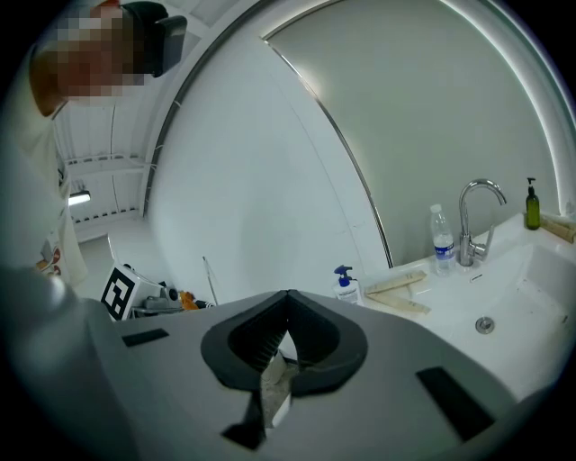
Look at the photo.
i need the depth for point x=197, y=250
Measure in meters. About 1.077m.
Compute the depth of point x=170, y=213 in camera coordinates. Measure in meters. About 1.295m.
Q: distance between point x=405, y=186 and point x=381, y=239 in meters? About 0.282m.
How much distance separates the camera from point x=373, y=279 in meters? About 0.425m.
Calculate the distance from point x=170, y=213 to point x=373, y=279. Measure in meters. About 1.921m.
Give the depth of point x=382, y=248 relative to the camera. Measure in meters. About 0.418m.
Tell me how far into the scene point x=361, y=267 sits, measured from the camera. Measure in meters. About 0.467m.
